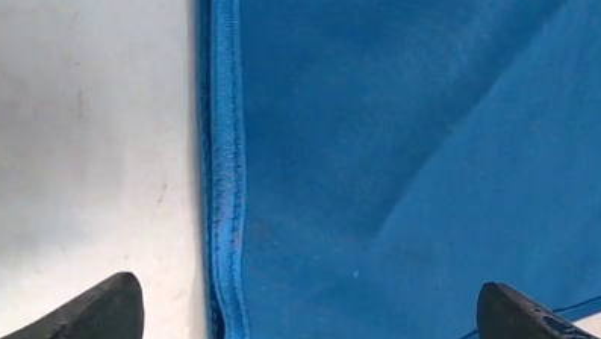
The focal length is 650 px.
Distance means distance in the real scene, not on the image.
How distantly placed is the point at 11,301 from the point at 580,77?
8.14 inches

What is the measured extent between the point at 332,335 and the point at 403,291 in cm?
3.1

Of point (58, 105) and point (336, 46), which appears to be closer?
point (58, 105)

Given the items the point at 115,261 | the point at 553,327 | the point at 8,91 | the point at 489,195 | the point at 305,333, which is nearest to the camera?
the point at 553,327

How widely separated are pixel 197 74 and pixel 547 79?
133 millimetres

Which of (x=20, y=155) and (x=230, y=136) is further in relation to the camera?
(x=230, y=136)

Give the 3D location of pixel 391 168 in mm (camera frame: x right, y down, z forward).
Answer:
(29, 0, 208)

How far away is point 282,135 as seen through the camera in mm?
184

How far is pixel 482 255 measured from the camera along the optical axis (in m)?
0.24

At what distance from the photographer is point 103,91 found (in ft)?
0.52

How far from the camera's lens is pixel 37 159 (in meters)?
0.15

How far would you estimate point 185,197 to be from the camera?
175 mm

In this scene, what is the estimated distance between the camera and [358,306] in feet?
0.70

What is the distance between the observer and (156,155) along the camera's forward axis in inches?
6.64

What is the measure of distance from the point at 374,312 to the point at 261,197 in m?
0.07

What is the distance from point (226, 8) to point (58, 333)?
0.300ft

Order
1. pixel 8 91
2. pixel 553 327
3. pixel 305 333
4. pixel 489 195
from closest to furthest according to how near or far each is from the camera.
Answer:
pixel 553 327
pixel 8 91
pixel 305 333
pixel 489 195

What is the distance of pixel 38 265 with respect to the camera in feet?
0.52

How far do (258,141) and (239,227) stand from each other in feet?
0.08

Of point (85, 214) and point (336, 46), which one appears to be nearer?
point (85, 214)

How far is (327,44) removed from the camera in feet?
0.61

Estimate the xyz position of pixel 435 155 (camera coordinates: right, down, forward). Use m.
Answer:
(0.045, -0.005, 0.216)

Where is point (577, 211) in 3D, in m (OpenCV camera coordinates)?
(0.114, 0.017, 0.264)
